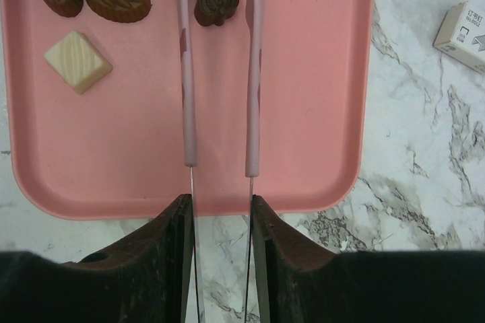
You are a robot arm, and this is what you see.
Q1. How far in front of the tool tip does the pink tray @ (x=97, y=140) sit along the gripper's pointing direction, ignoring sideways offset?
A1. 4.6 centimetres

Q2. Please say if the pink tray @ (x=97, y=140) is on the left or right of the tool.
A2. left

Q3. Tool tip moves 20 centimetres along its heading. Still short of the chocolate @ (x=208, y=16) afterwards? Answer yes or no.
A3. no

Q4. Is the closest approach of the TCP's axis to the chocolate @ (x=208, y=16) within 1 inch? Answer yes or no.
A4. no

